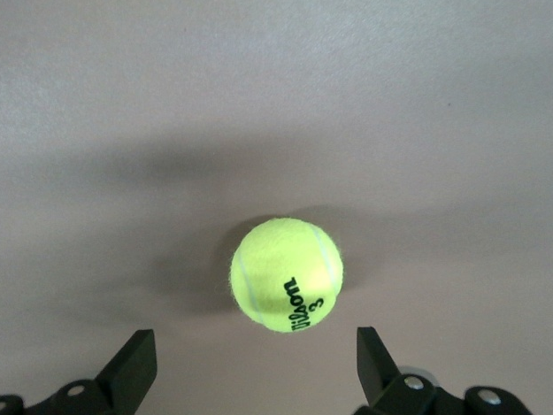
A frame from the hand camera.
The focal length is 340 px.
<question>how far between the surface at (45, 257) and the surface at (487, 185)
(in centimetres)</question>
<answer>~30.6 centimetres</answer>
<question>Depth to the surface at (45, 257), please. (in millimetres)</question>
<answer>Roughly 238 millimetres from the viewpoint.</answer>
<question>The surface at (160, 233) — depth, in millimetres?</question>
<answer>233 millimetres or so.</answer>
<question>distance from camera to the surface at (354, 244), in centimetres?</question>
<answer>Maybe 23.7 centimetres.</answer>
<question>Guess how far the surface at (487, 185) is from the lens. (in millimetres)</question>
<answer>I'd estimate 224 millimetres.</answer>
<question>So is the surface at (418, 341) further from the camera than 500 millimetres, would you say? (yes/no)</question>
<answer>No.</answer>
